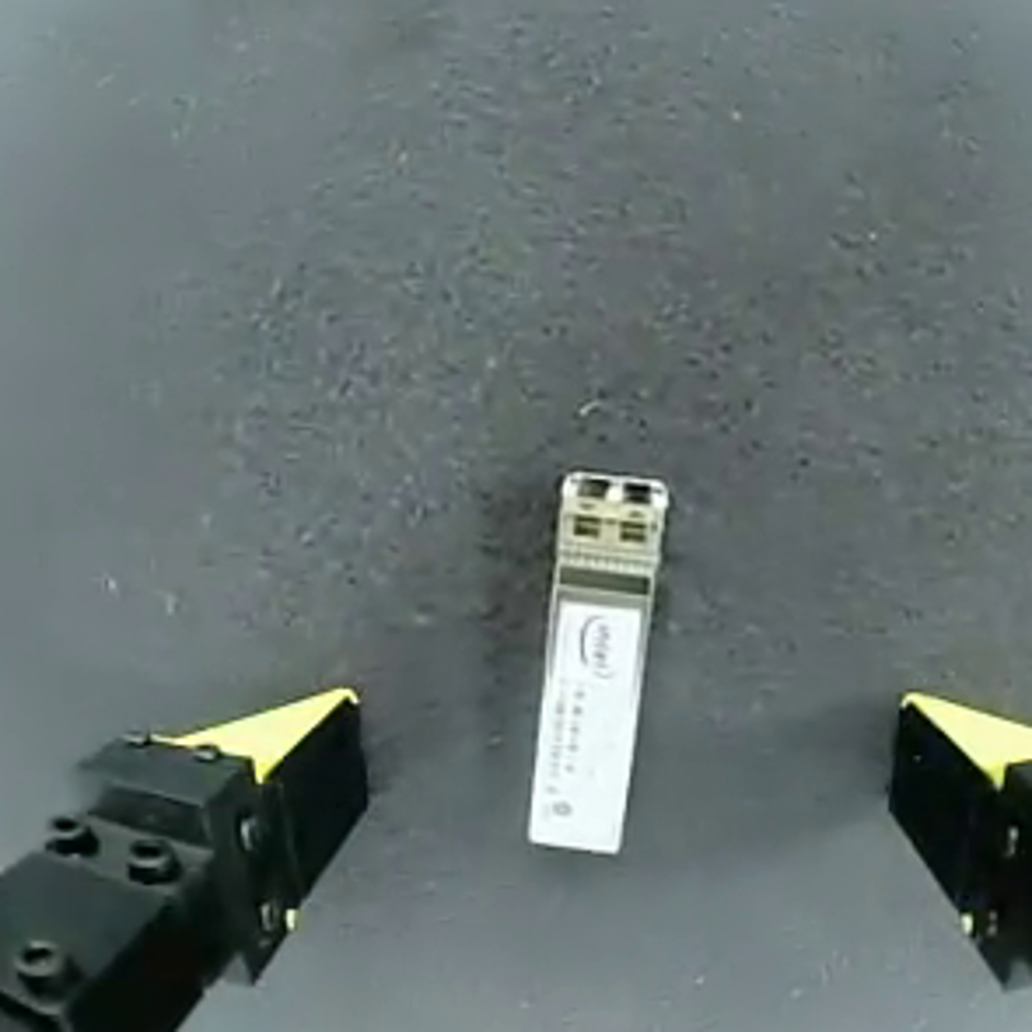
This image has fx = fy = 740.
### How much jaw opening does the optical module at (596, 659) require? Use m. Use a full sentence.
The width of the optical module at (596, 659) is 0.013 m.

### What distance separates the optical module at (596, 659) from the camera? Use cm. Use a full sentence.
From where the picture was taken, the optical module at (596, 659) is about 9.5 cm away.

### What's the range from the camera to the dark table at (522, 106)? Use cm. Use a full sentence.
The dark table at (522, 106) sits 10.6 cm from the camera.

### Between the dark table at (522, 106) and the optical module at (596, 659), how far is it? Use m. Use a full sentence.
From the optical module at (596, 659) to the dark table at (522, 106) it is 0.083 m.

